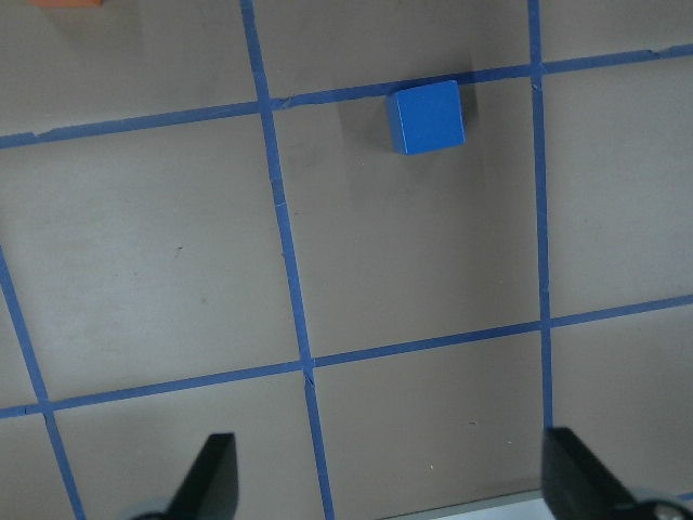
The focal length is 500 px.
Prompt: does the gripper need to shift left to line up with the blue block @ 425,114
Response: No.

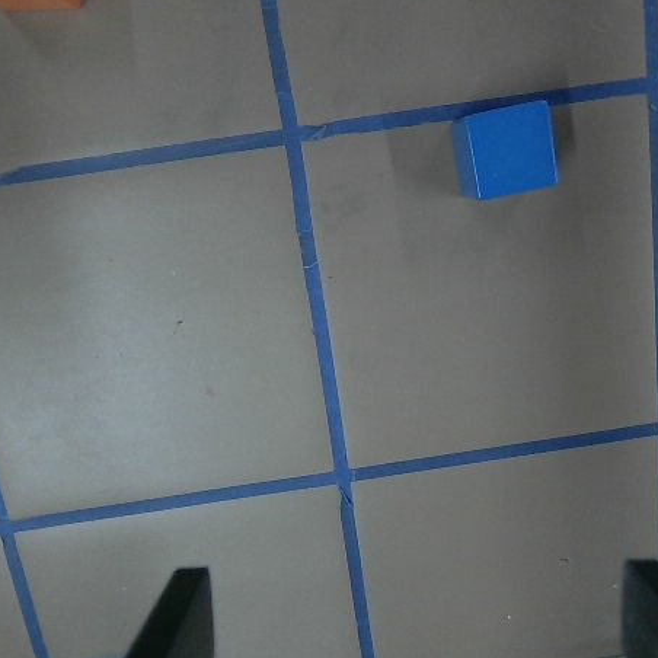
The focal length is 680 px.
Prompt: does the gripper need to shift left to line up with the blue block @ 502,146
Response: No.

